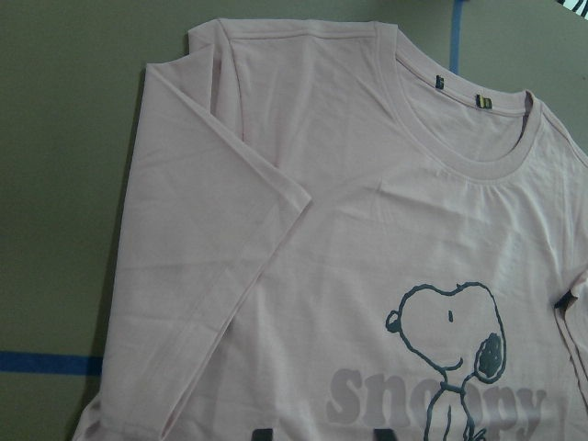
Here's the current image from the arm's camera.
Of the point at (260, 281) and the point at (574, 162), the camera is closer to the point at (260, 281).
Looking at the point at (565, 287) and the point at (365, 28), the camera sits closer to the point at (365, 28).
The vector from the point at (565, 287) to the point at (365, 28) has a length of 295 millimeters.
